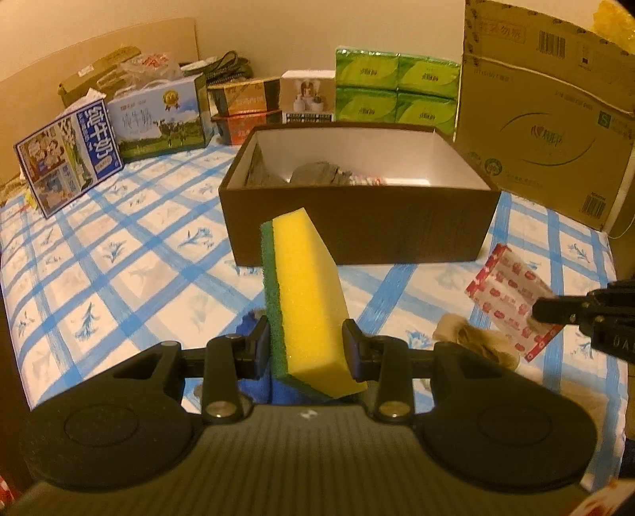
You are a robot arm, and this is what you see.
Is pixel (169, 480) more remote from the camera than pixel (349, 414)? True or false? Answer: false
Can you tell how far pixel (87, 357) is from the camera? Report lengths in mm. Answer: 273
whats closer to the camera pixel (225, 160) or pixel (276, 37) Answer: pixel (225, 160)
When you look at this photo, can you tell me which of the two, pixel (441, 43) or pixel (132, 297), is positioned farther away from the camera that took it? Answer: pixel (441, 43)
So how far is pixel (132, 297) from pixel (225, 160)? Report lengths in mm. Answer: 424
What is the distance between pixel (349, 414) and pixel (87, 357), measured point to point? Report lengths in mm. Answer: 366
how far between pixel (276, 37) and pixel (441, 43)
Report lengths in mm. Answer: 769
